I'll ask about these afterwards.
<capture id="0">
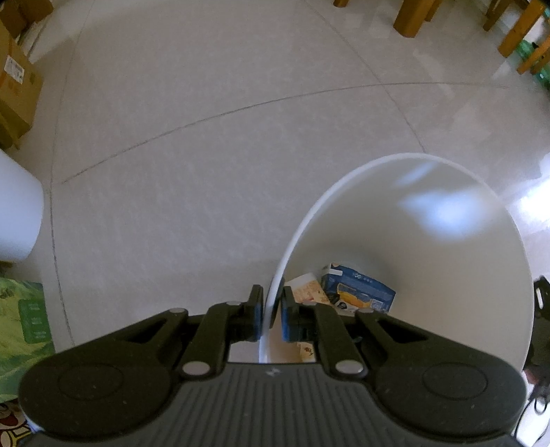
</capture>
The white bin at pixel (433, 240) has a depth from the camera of 245 millimeters.
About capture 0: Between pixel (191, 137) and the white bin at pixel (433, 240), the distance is 428 millimeters.
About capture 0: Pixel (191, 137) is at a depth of 458 millimeters.
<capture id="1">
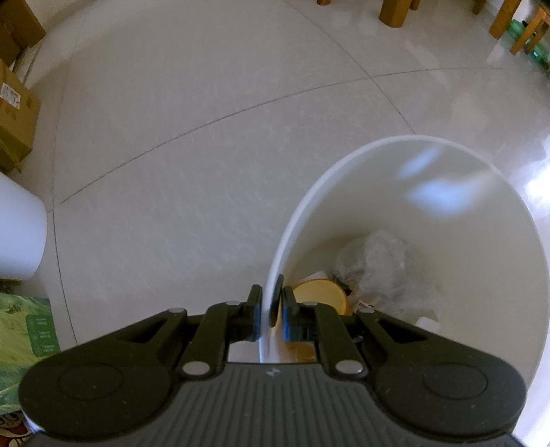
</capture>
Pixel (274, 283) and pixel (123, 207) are 419 millimeters apart.
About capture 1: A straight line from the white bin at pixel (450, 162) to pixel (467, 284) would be 154 millimeters long.
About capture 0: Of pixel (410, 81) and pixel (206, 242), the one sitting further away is pixel (410, 81).
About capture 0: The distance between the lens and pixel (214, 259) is 406 millimeters.
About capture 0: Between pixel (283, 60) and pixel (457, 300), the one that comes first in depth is pixel (457, 300).
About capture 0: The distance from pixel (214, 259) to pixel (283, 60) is 467 millimeters.
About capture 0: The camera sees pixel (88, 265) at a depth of 384 millimeters.
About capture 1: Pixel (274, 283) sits 132 millimeters from the camera.
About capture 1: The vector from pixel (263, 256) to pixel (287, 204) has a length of 95 millimeters.
